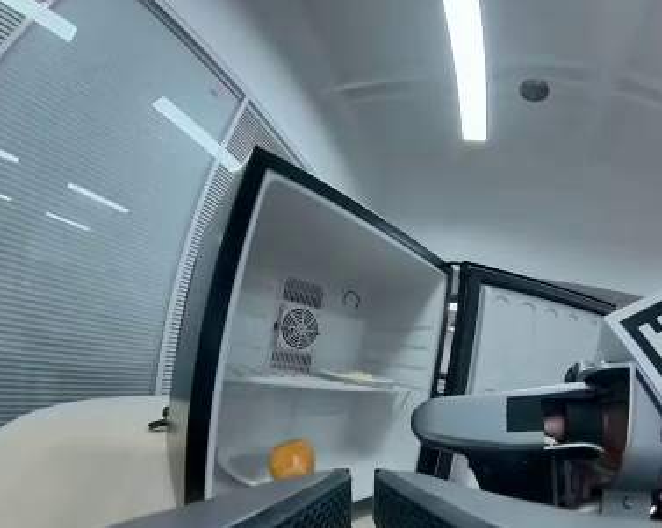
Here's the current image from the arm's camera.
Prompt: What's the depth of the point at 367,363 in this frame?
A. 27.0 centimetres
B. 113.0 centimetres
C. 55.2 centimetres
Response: C

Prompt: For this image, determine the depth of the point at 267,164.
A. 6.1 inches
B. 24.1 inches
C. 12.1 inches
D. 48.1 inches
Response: C

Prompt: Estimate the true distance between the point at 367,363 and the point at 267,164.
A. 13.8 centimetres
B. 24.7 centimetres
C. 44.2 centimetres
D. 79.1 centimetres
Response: C

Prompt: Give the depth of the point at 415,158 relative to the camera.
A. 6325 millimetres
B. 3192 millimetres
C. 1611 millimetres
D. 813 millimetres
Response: B

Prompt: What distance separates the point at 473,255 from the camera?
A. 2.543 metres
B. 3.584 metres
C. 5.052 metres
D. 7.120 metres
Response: A

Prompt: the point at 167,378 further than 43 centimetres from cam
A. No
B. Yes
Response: B

